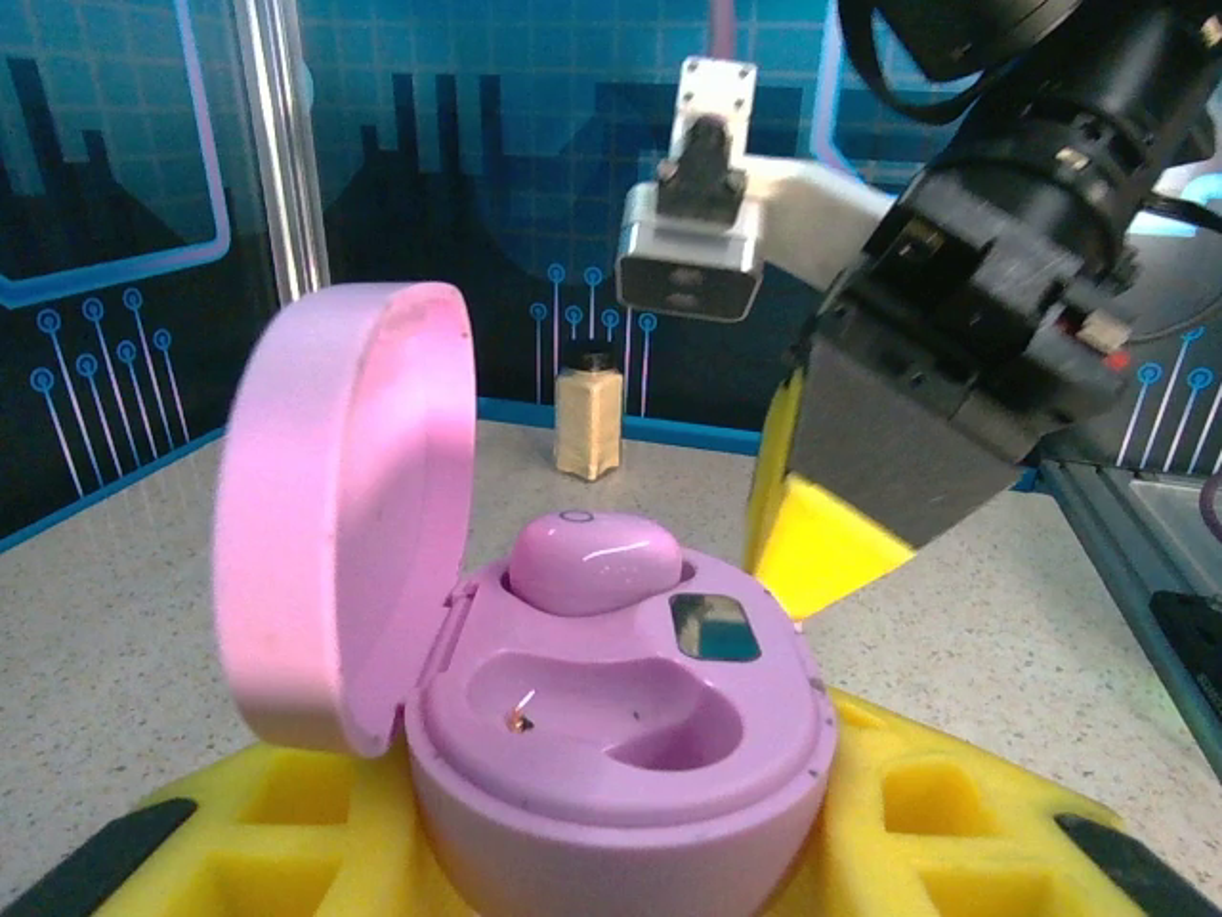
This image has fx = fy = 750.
length (the seated earbud) (m): 0.020
more remote of the open lilac charging case and the seated earbud: seated earbud
dist the open lilac charging case seen at (611, 765) to the seated earbud seen at (592, 560) (m): 0.031
